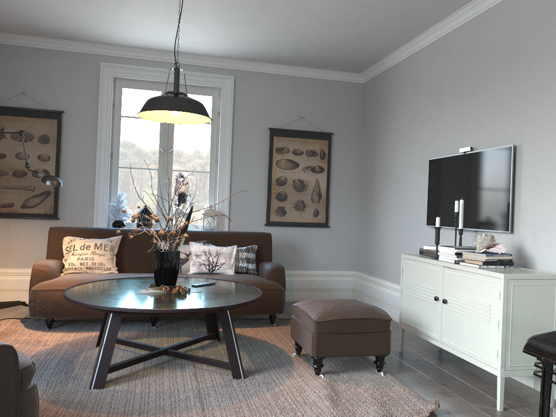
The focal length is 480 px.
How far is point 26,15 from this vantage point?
172 inches

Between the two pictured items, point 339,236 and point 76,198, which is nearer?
point 76,198

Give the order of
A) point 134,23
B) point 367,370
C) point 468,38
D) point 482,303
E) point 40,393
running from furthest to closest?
point 134,23, point 468,38, point 367,370, point 482,303, point 40,393

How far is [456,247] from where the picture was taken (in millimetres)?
3262

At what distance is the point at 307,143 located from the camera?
18.6 ft

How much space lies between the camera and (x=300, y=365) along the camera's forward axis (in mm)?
3268

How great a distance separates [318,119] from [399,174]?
1334 millimetres

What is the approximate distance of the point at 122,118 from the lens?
17.2ft

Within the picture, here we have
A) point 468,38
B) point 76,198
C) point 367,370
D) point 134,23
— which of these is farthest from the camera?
point 76,198

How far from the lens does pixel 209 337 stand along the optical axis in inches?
145

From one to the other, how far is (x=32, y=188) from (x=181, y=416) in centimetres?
350

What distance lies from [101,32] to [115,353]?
3.11m

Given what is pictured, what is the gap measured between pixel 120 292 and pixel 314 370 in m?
1.34

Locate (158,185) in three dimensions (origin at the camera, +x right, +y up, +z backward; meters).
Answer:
(-1.33, 0.22, -5.34)

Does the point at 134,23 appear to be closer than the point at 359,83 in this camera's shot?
Yes

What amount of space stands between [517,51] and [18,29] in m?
4.49

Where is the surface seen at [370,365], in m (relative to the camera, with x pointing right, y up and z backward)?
(0.63, -1.10, -3.31)

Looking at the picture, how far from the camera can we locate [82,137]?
511cm

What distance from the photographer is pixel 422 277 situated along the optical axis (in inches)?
136

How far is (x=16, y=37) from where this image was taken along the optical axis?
193 inches

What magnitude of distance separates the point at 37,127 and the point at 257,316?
2.98 metres

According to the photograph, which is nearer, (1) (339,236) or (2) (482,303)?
(2) (482,303)

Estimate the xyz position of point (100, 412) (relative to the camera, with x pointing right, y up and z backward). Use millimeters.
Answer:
(-888, -1036, -2404)
